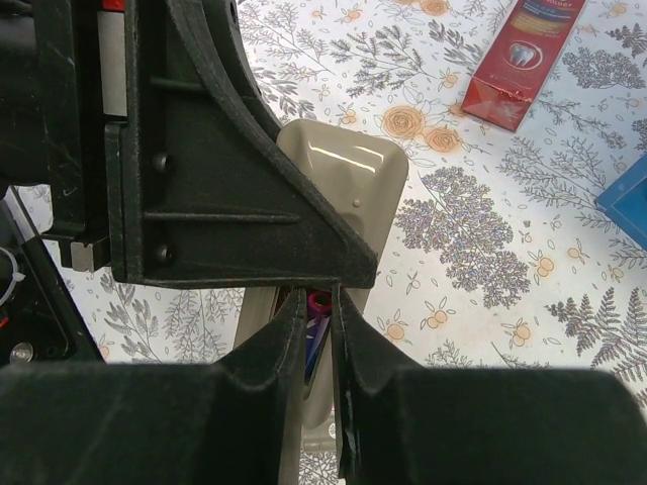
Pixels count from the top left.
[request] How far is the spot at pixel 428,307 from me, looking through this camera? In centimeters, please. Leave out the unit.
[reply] 30.9
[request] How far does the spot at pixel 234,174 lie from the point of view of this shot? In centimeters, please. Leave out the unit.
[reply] 12.6
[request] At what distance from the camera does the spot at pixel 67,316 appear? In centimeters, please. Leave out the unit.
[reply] 33.5
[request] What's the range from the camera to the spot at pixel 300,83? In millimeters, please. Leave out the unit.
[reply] 407
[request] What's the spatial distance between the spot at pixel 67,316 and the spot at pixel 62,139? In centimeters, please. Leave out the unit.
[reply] 28.3
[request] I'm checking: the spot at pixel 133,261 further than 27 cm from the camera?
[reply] no
